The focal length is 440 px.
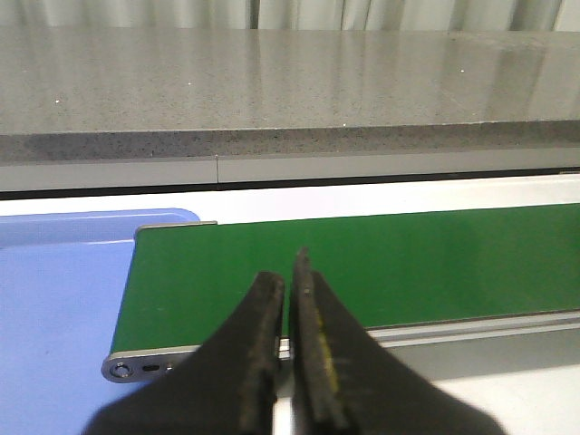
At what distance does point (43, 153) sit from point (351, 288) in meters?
0.433

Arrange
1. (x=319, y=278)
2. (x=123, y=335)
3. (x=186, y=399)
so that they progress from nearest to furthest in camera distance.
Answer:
(x=186, y=399) → (x=319, y=278) → (x=123, y=335)

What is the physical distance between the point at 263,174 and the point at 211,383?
566 millimetres

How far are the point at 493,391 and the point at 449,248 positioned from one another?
0.125m

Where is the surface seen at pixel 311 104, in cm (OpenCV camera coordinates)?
(3.1, -14.2, 67.9)

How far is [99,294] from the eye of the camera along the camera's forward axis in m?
0.450

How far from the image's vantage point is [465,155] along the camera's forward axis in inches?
26.03

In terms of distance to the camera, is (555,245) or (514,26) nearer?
(555,245)

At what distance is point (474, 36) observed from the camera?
3.665ft

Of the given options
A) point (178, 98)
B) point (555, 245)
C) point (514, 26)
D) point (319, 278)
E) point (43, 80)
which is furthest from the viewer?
point (514, 26)

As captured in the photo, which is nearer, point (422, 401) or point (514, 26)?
point (422, 401)

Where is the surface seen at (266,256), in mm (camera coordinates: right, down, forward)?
(-22, 55, 409)

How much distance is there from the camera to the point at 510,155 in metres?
0.675

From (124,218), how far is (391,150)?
14.42 inches

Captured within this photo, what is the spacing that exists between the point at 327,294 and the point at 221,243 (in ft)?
1.093

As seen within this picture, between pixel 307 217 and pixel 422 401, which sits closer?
pixel 422 401

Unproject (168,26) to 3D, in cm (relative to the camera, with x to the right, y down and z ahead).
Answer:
(-29.7, -41.4, 108.5)

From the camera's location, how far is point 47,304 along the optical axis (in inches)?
17.20

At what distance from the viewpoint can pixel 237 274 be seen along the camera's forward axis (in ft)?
1.279

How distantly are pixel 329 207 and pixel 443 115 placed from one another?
22.2 centimetres

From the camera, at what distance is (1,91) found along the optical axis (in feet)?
2.216

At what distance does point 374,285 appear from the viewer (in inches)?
14.96

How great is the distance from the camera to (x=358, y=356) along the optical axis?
0.247 feet
